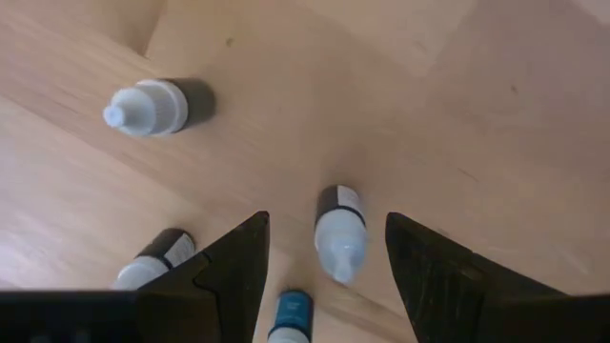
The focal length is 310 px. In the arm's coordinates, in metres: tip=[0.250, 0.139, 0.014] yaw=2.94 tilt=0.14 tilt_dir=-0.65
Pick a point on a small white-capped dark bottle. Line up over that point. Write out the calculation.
Small white-capped dark bottle: pixel (339, 232)
Spot straight below the gripper: (333, 224)
Gap right in the image ≈ 0.002 m
Gap up in the image ≈ -0.001 m
Image right, in the arm's axes = (cos(yaw), sin(yaw)) = (cos(2.94), sin(2.94)) = (-0.980, 0.200)
Image up, in the arm's axes = (-sin(yaw), cos(yaw)) = (-0.200, -0.980)
Move = gap right * image right + gap up * image up = 0.002 * (-0.980, 0.200) + (-0.001) * (-0.200, -0.980) = (-0.002, 0.001) m
Goal = tip + move = (0.250, 0.139) + (-0.002, 0.001) = (0.248, 0.140) m
Distance to move = sqrt((-0.002)^2 + 0.001^2) = 0.002 m
Lined up already (within 0.02 m)? 0.002 < 0.02, so yes
